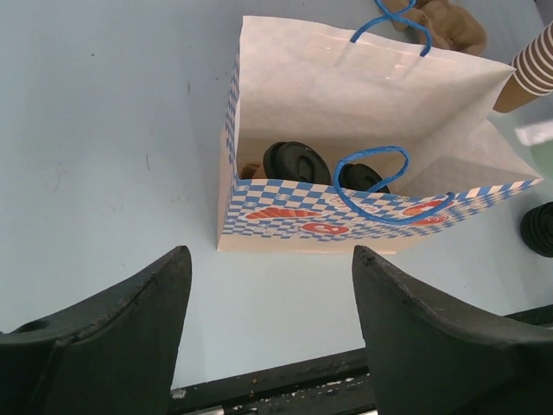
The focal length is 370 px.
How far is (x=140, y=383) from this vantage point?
3.62 inches

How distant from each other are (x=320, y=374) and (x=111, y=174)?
1.341 ft

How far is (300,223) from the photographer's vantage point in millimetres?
389

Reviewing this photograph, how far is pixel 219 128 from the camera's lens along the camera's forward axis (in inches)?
22.98

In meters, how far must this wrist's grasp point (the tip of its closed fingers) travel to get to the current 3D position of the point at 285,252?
0.405

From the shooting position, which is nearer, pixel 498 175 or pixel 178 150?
pixel 498 175

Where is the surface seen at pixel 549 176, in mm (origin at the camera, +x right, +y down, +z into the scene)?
(518, -58, 699)

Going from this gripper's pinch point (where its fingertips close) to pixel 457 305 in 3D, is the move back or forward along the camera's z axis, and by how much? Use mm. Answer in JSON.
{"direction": "back", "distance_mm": 63}

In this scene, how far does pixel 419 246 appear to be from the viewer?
1.966ft

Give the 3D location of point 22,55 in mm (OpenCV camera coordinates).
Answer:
(-379, -227, 549)

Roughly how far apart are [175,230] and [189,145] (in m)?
0.133

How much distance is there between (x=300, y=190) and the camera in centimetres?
29.3

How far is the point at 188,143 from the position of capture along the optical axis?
0.566 m

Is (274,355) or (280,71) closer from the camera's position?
(280,71)

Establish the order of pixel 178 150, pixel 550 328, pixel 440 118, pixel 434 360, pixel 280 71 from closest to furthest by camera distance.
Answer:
pixel 434 360, pixel 280 71, pixel 440 118, pixel 178 150, pixel 550 328

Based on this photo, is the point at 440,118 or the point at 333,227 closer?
the point at 333,227

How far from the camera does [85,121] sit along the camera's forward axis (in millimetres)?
542

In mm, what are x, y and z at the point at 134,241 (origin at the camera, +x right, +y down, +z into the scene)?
(-196, 47, 511)

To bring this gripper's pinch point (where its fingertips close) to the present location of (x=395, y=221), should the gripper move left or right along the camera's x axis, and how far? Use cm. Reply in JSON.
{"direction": "right", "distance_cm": 12.0}

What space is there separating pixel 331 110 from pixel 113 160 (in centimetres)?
31.7

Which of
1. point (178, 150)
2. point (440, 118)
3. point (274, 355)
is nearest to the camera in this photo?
point (440, 118)

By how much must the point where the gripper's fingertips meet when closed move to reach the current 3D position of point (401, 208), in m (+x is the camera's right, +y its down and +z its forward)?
(0.112, -0.017, 0.176)

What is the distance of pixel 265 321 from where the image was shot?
0.520m

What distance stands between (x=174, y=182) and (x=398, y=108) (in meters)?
0.323

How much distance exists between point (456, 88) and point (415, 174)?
0.116m

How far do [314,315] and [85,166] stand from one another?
389 mm

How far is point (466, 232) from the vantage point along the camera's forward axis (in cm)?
62.7
